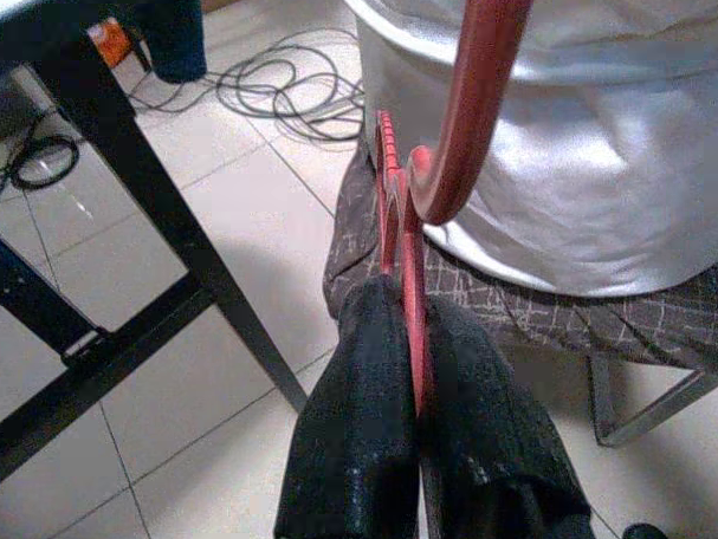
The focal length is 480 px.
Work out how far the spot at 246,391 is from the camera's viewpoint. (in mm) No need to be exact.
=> 845 mm.
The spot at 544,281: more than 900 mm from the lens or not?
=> No.
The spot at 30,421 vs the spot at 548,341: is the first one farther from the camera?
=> No.
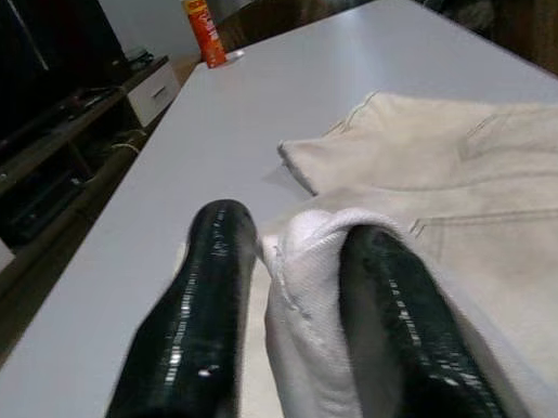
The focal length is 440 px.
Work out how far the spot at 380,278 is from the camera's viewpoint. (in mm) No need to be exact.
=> 74 mm.
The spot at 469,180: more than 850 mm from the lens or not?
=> No.
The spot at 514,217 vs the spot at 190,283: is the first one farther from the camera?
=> Yes.
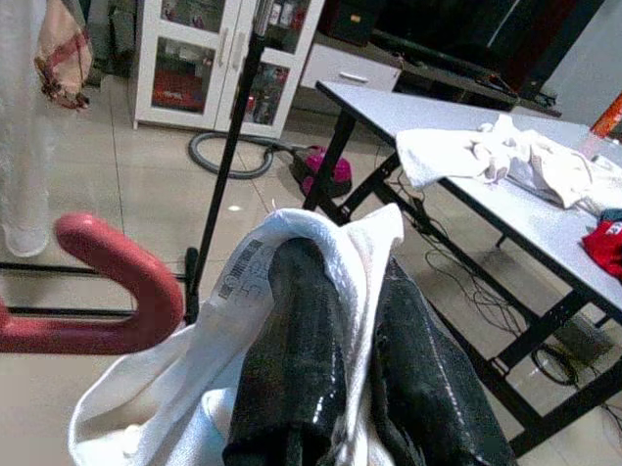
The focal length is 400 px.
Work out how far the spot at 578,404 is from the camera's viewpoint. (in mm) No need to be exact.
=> 559 mm.
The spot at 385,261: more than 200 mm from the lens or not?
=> No.
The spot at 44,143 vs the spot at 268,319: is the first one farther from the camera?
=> Yes.
